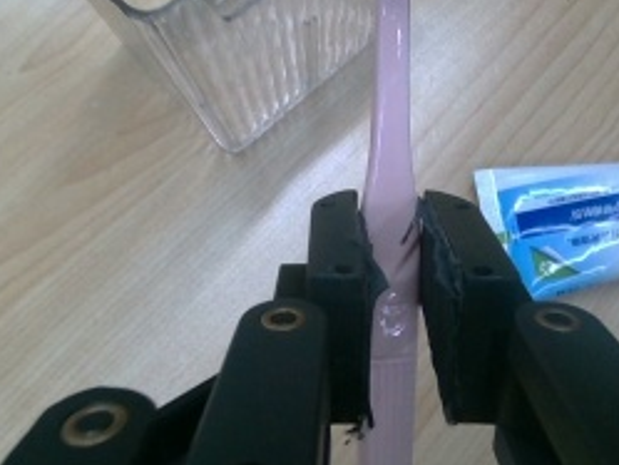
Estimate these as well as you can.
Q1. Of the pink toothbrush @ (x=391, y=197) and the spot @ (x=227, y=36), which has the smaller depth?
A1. pink toothbrush

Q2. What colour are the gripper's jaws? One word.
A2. Black

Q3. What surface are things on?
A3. They are on a light surface with a wood grain pattern.

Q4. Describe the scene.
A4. A black gripper holds a pale pink handle, which looks like a toothbrush, above a light wood-grain surface. A clear ribbed plastic container is at the upper left. A blue and white tube or packet lies on the right, partly out of view.

